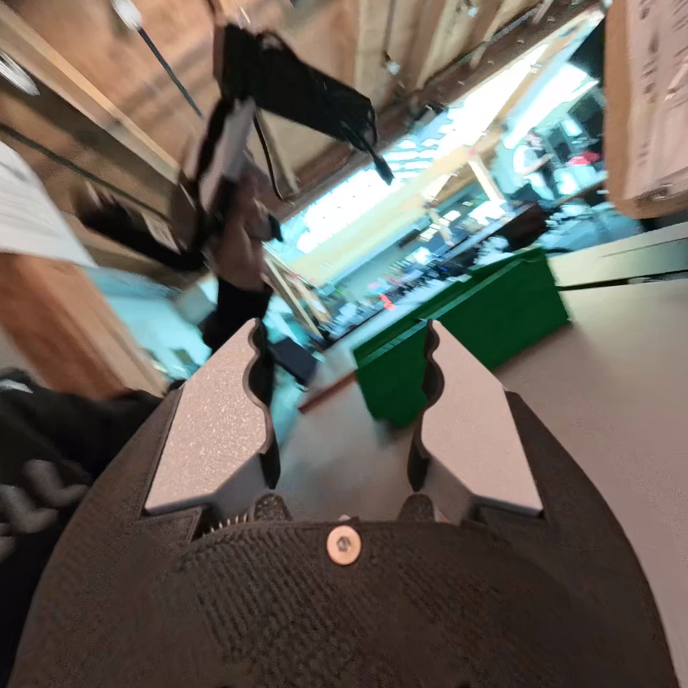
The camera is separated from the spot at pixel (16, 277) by 0.7 metres.
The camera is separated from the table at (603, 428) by 0.2 metres.
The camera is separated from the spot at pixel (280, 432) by 3.0 metres.
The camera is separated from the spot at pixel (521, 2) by 4.6 metres.
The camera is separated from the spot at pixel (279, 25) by 2.7 metres.
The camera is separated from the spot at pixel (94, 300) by 0.9 metres.
